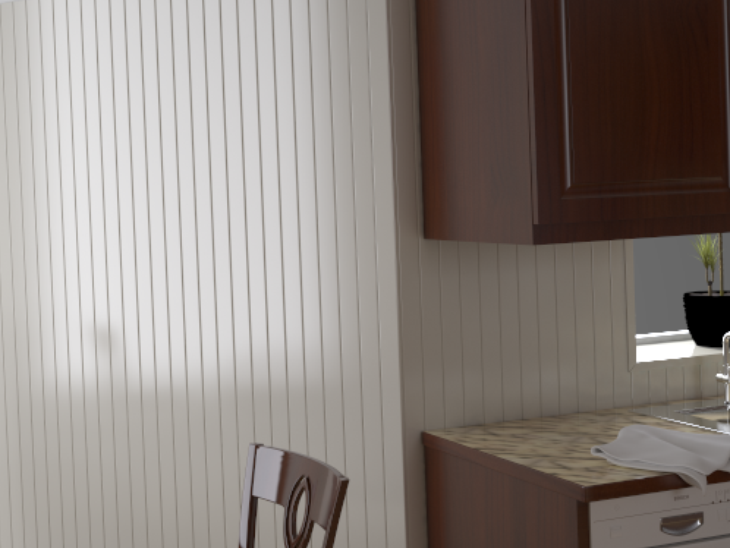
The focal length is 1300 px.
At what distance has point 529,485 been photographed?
2.67 m

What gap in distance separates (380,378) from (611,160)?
2.46 ft

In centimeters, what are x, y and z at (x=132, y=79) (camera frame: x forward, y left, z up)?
(335, 61, 51)

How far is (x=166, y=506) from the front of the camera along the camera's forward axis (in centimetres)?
341

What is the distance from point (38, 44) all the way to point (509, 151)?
4.95 feet

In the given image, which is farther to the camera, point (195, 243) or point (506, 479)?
point (195, 243)

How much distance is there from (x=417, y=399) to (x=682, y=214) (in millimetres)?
725

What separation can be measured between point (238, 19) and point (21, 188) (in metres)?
0.88

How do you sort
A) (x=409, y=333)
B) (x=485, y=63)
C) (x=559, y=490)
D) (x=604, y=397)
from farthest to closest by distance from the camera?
(x=604, y=397) > (x=409, y=333) > (x=485, y=63) > (x=559, y=490)

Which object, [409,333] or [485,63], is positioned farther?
[409,333]

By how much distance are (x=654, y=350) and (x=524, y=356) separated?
501 millimetres

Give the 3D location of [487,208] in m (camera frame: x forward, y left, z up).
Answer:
(2.77, -0.25, 0.14)

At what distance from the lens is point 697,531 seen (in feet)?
8.72

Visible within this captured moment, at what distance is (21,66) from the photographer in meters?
3.56

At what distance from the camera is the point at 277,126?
10.3ft

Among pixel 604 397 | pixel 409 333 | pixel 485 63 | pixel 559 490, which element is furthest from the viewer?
pixel 604 397

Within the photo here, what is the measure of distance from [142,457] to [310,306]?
693mm

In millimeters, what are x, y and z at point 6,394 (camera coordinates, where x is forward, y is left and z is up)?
(3694, 1039, -353)

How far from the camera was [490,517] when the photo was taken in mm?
2813

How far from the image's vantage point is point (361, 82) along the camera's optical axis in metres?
3.00

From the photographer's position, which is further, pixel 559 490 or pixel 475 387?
pixel 475 387

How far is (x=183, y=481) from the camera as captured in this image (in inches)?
133

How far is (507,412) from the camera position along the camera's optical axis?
10.3 feet
